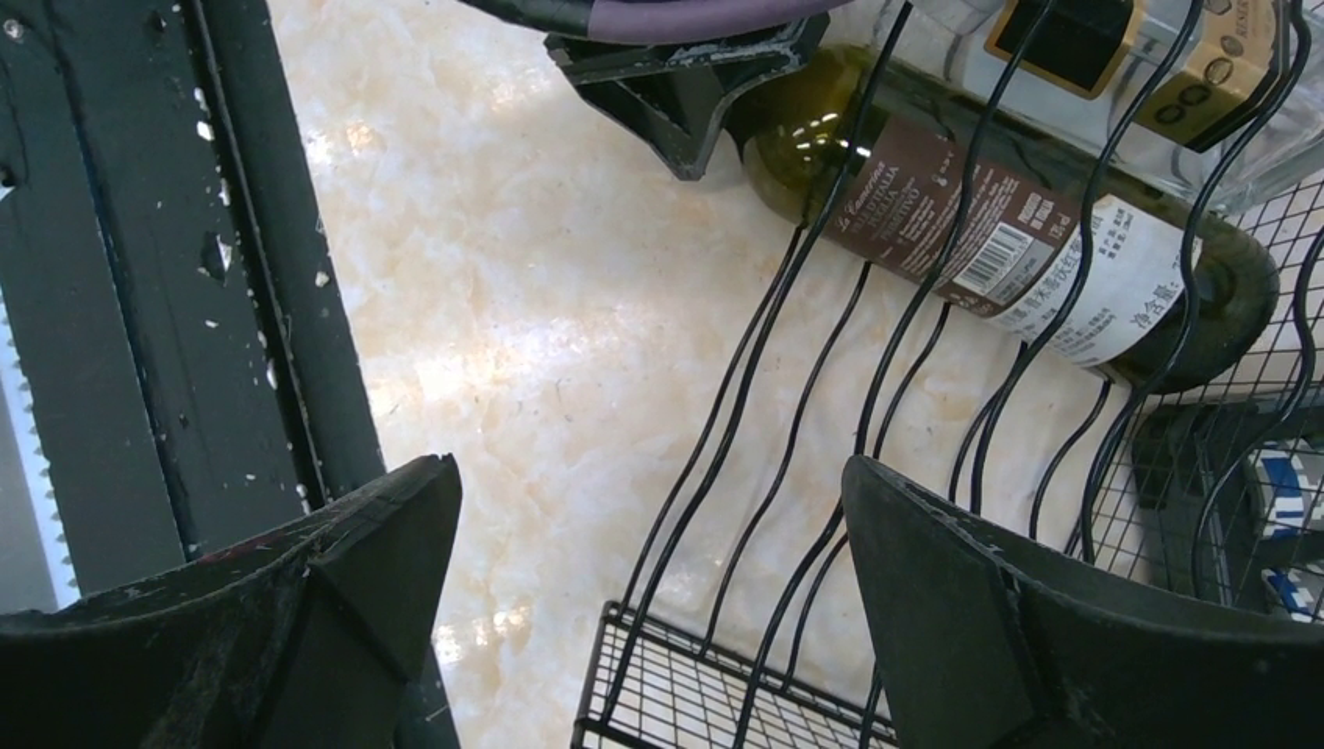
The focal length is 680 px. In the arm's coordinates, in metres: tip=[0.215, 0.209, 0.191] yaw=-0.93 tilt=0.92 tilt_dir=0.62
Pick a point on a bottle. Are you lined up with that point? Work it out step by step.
Bottle: pixel (1009, 273)
Spot straight below the gripper: (643, 439)
Error right in the image ≈ 0.140 m
Error up in the image ≈ 0.066 m
Image right, in the arm's axes = (cos(yaw), sin(yaw)) = (cos(-0.93), sin(-0.93)) = (0.598, -0.802)
Image up, in the arm's axes = (-sin(yaw), cos(yaw)) = (0.802, 0.598)
Move = error right × image right + error up × image up = 0.140 × (0.598, -0.802) + 0.066 × (0.802, 0.598) = (0.137, -0.073) m
Goal = tip + move = (0.215, 0.209) + (0.137, -0.073) = (0.352, 0.136) m
Distance to move = √(0.137² + (-0.073)²) = 0.155 m
Lined up (within 0.02 m)? 0.155 ≥ 0.02, so no
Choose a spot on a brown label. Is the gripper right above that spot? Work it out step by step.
Brown label: pixel (1206, 102)
Spot straight below the gripper: (643, 439)
Error right in the image ≈ 0.218 m
Error up in the image ≈ 0.133 m
Image right, in the arm's axes = (cos(yaw), sin(yaw)) = (cos(-0.93), sin(-0.93)) = (0.598, -0.802)
Image up, in the arm's axes = (-sin(yaw), cos(yaw)) = (0.802, 0.598)
Move = error right × image right + error up × image up = 0.218 × (0.598, -0.802) + 0.133 × (0.802, 0.598) = (0.237, -0.095) m
Goal = tip + move = (0.215, 0.209) + (0.237, -0.095) = (0.452, 0.114) m
Distance to move = √(0.237² + (-0.095)²) = 0.255 m
Lined up (within 0.02 m)? 0.255 ≥ 0.02, so no
